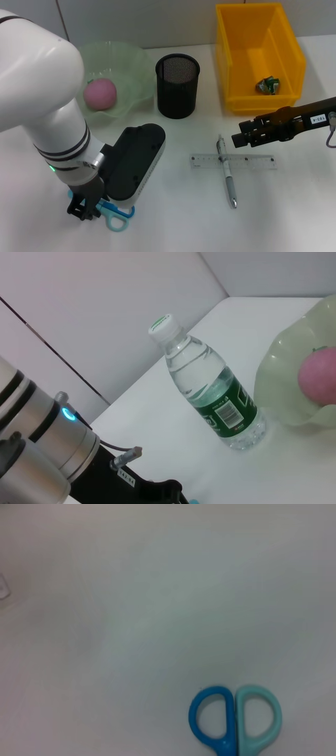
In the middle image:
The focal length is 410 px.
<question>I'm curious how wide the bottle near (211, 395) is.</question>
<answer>5.8 cm</answer>
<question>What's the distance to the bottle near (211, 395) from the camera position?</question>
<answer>44.2 cm</answer>
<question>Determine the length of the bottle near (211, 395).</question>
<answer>17.9 cm</answer>
